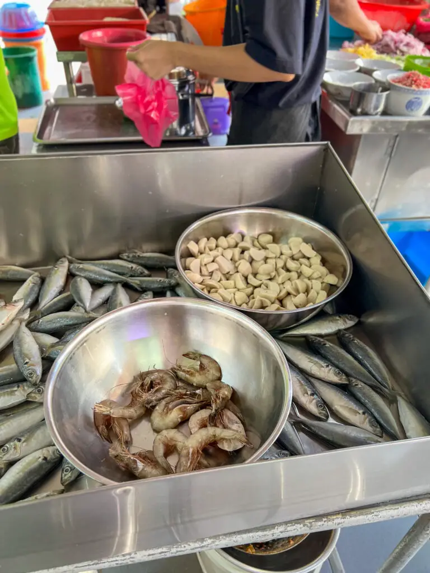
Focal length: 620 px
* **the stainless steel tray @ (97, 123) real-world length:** 0.44 m
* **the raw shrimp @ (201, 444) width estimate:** 0.03 m
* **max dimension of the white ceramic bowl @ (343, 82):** 0.14 m
